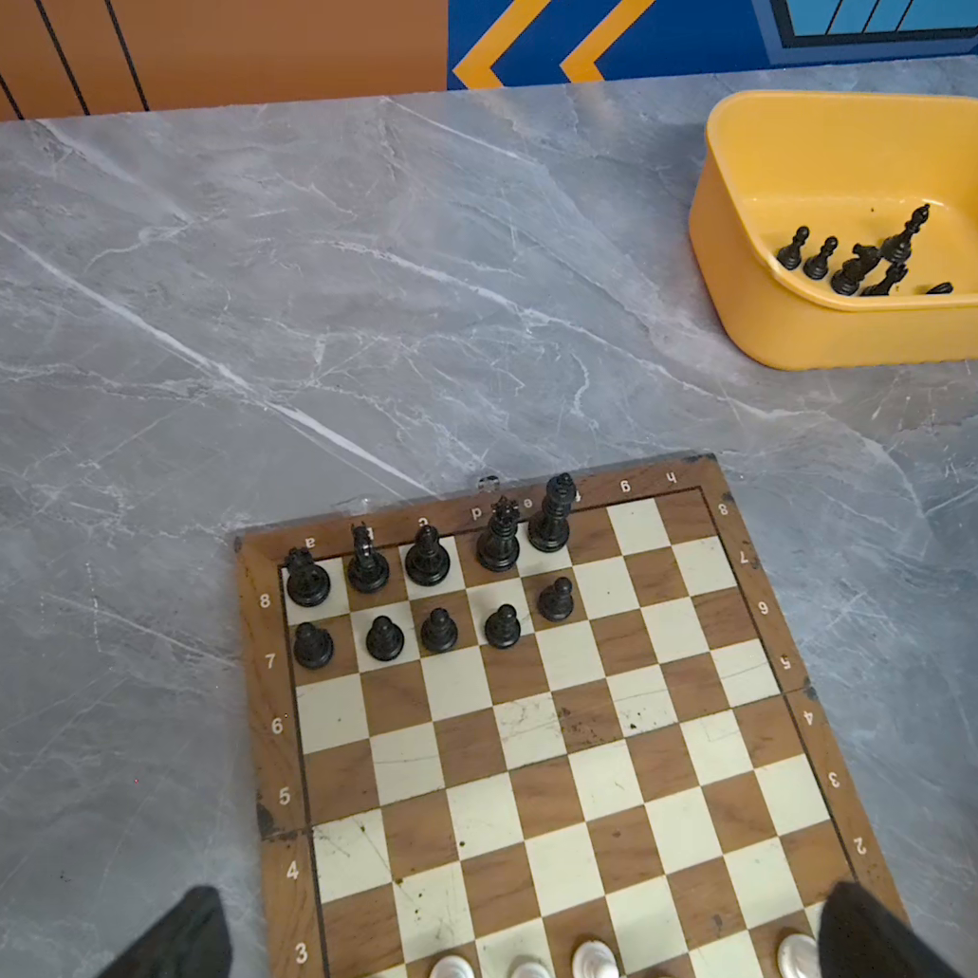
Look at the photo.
### The gripper won't move. Which way, right or left in this image, does the board at (597,780) have to travel to get in line with it?
Left

### If the gripper travels 6 cm the way it's pointing, do its fingertips stop short of the point level with the board at (597,780)? (yes/no)
Yes

